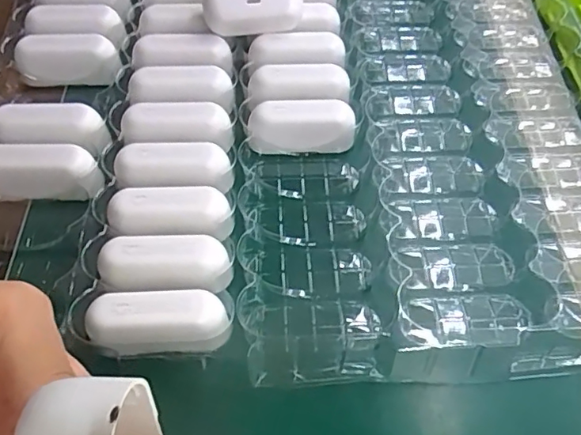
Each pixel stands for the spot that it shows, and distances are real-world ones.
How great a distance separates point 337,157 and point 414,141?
51mm

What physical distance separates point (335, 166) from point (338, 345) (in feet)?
0.376

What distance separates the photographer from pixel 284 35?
352 millimetres

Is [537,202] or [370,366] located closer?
[370,366]

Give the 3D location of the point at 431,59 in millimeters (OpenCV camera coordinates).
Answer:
(99, -112, 383)

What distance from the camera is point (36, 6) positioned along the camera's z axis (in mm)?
364

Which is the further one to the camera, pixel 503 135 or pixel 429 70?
pixel 429 70

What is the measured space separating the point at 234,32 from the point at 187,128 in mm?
80

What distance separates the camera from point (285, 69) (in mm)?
337

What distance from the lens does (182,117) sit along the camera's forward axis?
0.315 metres

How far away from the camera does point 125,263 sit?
0.259m

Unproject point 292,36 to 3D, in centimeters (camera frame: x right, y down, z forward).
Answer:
(0.1, -11.7, 35.2)

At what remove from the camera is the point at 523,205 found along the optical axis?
1.025 ft

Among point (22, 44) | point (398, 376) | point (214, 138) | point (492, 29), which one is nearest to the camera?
point (398, 376)

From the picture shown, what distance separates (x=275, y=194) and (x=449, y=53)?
0.181 metres

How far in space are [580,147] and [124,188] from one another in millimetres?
275

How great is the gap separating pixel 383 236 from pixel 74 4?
261 millimetres

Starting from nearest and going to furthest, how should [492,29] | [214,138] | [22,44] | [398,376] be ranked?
1. [398,376]
2. [214,138]
3. [22,44]
4. [492,29]

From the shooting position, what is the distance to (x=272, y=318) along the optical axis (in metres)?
0.270

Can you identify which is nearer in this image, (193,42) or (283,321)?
(283,321)

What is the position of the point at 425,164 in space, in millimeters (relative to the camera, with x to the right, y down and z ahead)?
(82, -33, 331)

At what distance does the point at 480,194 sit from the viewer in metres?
0.317

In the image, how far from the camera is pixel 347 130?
320 millimetres
